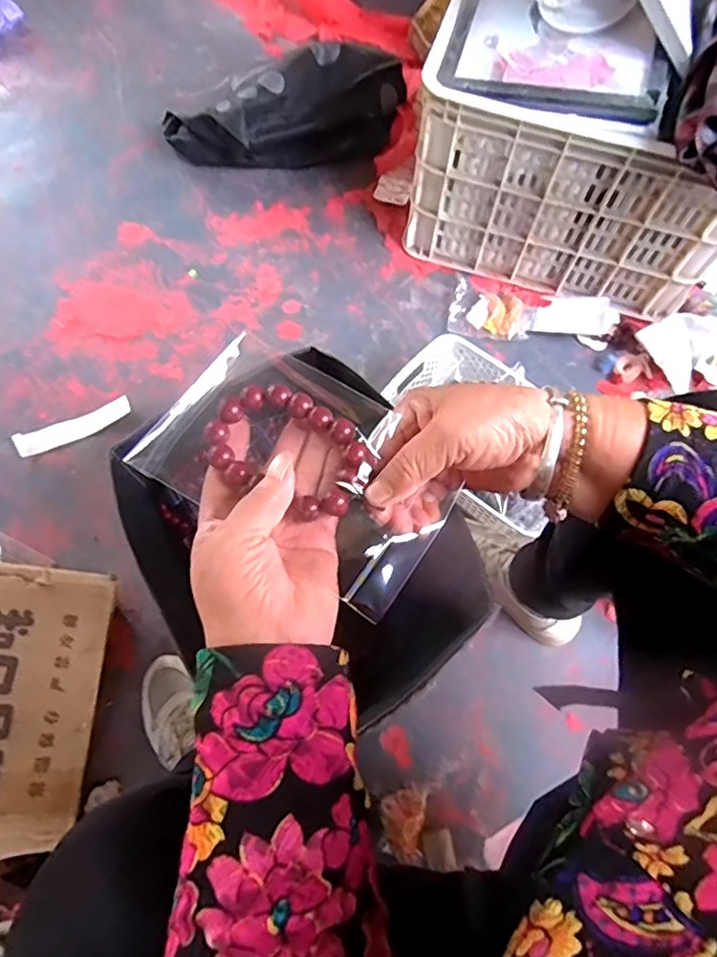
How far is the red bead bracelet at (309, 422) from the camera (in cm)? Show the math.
Opposite edges: (217, 413), (364, 491)
Real size ~ 9.5 cm
Size in the image = sqrt((364 - 217)**2 + (491 - 413)**2) = 166 px
Focal length ~ 570 px
Depth = focal length * real size / size in the image = 570 * 9.5 / 166 = 32.6 cm
